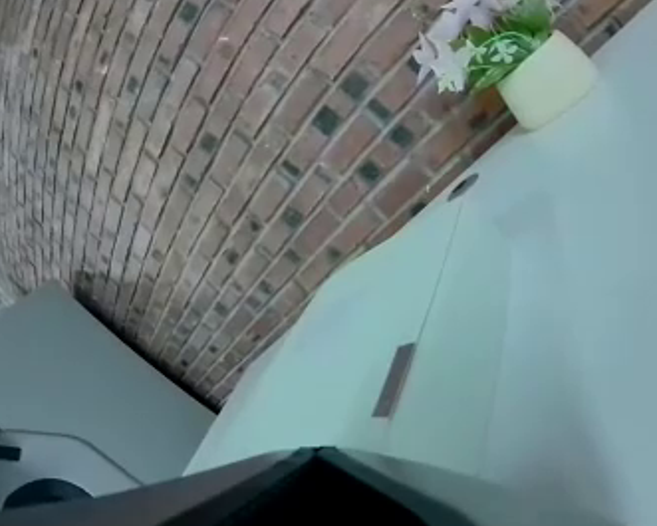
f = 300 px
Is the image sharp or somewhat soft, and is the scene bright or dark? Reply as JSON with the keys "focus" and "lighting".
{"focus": "somewhat soft", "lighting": "bright"}
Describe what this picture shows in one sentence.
A tilted view shows a pale smooth surface with a potted plant on it, next to a brick wall, with a dark part of the gripper at the bottom edge.
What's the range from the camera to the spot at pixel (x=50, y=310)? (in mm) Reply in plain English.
Around 774 millimeters.
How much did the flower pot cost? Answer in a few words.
Can't tell from the photo.
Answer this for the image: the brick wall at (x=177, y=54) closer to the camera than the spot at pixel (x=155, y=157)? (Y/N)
Y
